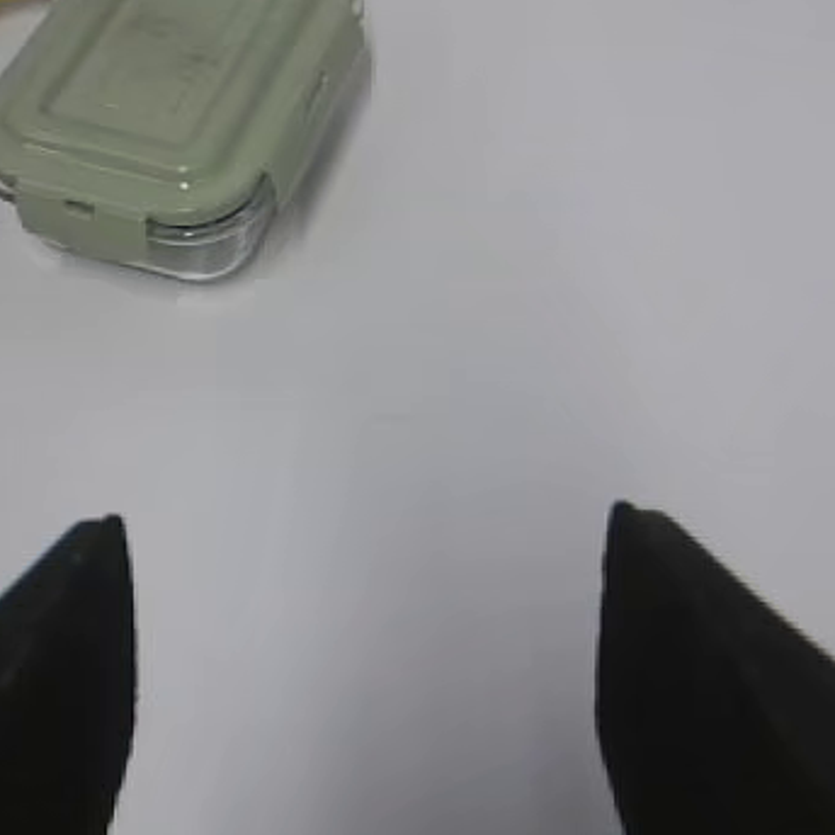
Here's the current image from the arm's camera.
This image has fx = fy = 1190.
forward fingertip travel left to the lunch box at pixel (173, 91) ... 30.1 cm
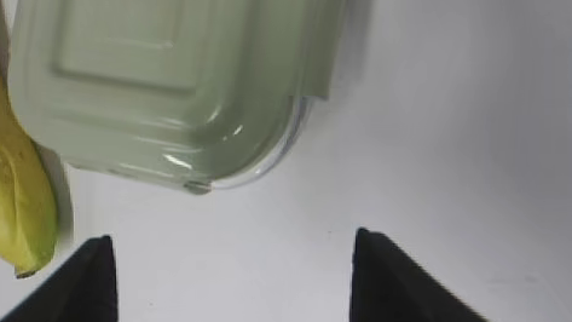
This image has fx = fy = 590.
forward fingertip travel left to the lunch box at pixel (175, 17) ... 7.1 cm
